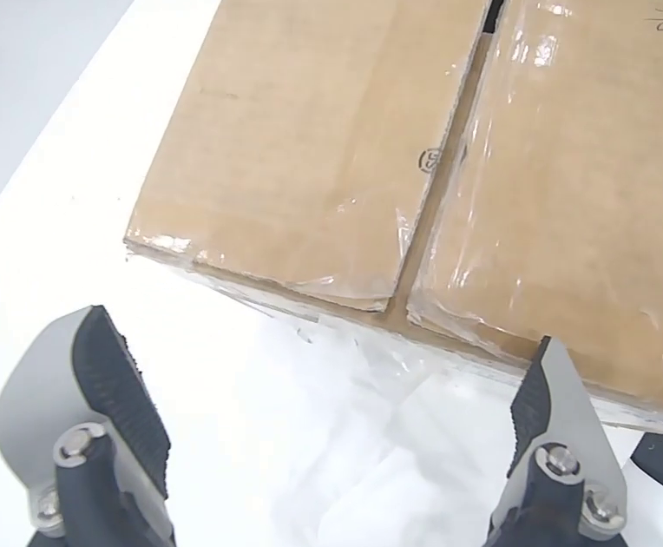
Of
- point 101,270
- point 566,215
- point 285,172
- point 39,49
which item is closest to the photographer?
point 566,215

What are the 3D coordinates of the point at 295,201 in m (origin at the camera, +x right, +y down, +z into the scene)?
(-0.013, -0.027, 0.159)

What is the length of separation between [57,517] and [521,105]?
0.178 m

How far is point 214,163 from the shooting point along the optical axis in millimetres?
168

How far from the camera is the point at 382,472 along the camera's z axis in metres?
0.275

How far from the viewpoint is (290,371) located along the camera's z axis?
1.018 feet

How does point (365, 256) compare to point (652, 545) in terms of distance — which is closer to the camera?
point (365, 256)

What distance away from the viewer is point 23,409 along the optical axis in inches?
3.10

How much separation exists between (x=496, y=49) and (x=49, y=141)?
17.64 inches

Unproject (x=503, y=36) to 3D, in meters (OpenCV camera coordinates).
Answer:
(0.065, -0.089, 0.162)

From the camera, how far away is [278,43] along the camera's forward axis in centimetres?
18.0

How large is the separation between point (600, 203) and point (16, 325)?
0.462 metres

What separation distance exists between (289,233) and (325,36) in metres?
0.085

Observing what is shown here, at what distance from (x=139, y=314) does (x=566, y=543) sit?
356mm

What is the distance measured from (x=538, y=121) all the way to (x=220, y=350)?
0.873ft

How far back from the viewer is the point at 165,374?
0.332m

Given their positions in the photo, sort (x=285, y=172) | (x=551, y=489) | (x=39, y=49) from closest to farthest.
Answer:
(x=551, y=489), (x=285, y=172), (x=39, y=49)

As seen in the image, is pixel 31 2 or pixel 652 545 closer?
pixel 652 545

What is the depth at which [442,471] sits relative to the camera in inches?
10.54

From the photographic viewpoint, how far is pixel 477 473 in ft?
0.862

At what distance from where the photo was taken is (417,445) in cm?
27.6

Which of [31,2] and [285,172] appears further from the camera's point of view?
[31,2]

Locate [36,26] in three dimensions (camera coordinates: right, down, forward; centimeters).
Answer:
(-106.9, -89.9, 152.3)
